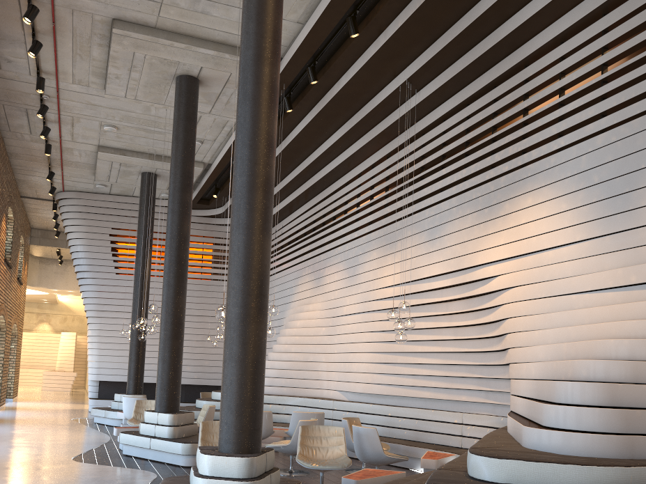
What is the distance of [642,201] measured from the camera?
5.81m

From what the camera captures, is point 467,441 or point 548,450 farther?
point 467,441

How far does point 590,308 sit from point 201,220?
533 inches

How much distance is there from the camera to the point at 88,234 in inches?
679

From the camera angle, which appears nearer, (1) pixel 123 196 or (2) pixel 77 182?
(2) pixel 77 182

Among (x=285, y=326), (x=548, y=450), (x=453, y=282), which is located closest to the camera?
(x=548, y=450)

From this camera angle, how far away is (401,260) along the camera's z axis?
9.88 metres

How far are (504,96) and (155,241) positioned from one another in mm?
11927

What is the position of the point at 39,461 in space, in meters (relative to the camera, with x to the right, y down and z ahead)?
(-3.97, 3.05, 8.20)

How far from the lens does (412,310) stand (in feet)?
31.7

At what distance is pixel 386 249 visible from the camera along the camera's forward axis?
10414 mm

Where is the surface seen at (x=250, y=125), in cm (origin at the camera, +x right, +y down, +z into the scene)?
(-64, -101, 554)

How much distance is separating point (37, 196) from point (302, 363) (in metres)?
10.3

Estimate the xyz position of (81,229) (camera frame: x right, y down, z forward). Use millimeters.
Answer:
(-6754, -348, 17220)

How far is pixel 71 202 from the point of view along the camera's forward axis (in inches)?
679

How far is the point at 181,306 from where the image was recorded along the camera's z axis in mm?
9356

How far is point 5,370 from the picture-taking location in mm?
17061

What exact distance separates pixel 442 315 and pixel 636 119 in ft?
13.0

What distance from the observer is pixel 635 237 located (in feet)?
19.1

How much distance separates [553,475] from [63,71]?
31.8 ft

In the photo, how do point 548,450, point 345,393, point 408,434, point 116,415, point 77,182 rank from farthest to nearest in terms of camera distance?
point 77,182, point 116,415, point 345,393, point 408,434, point 548,450

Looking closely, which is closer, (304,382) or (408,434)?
(408,434)

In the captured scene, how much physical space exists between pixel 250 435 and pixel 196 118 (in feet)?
20.8
